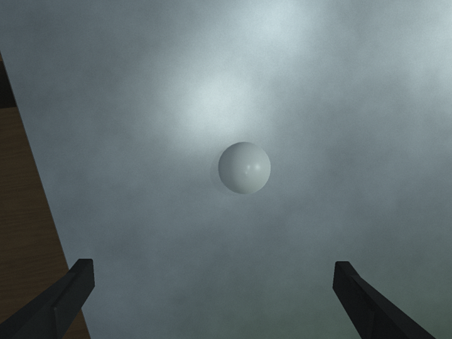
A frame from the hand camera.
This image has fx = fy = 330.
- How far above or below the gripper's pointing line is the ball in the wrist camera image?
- Up by 0.016 metres.
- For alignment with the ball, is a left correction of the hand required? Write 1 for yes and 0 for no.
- 0
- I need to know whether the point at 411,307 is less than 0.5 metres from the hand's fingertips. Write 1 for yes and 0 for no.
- 1
